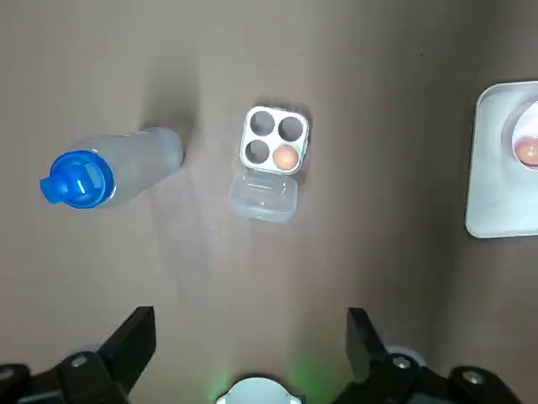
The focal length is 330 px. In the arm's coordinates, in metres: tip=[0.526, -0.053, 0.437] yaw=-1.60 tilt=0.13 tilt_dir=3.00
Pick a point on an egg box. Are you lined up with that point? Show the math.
Egg box: pixel (270, 128)
Where the gripper would land: (273, 173)
Error right in the image ≈ -0.005 m
Error up in the image ≈ 0.077 m
Image right, in the arm's axes = (cos(yaw), sin(yaw)) = (cos(-1.60), sin(-1.60)) = (-0.029, -1.000)
Image up, in the arm's axes = (-sin(yaw), cos(yaw)) = (1.000, -0.029)
Move = error right × image right + error up × image up = -0.005 × (-0.029, -1.000) + 0.077 × (1.000, -0.029) = (0.077, 0.003) m
Goal = tip + move = (0.526, -0.053) + (0.077, 0.003) = (0.603, -0.050) m
Length of the move = √(0.077² + 0.003²) = 0.077 m
Lined up (within 0.02 m)? 0.077 ≥ 0.02, so no
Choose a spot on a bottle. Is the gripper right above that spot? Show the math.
Bottle: pixel (105, 170)
Where the gripper would land: (273, 173)
Error right in the image ≈ -0.178 m
Error up in the image ≈ 0.039 m
Image right, in the arm's axes = (cos(yaw), sin(yaw)) = (cos(-1.60), sin(-1.60)) = (-0.029, -1.000)
Image up, in the arm's axes = (-sin(yaw), cos(yaw)) = (1.000, -0.029)
Move = error right × image right + error up × image up = -0.178 × (-0.029, -1.000) + 0.039 × (1.000, -0.029) = (0.044, 0.177) m
Goal = tip + move = (0.526, -0.053) + (0.044, 0.177) = (0.570, 0.124) m
Length of the move = √(0.044² + 0.177²) = 0.182 m
Lined up (within 0.02 m)? 0.182 ≥ 0.02, so no
